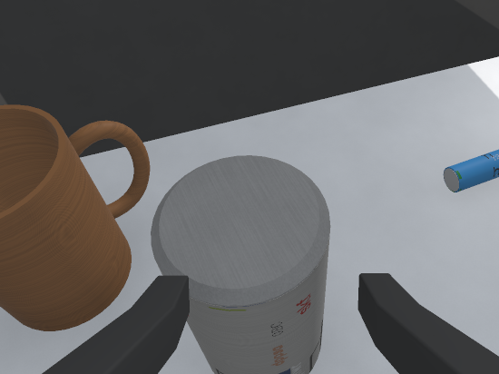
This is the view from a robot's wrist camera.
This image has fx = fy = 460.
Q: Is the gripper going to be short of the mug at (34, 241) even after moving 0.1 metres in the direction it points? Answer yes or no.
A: No.
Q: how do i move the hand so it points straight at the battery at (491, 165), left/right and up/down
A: Translate 0.150 metres right and 0.018 metres up.
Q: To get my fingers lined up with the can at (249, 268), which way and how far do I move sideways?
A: 0.008 metres left.
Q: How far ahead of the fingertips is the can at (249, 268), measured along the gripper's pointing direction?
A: Roughly 0.008 metres.
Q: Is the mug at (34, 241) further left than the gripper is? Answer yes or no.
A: Yes.
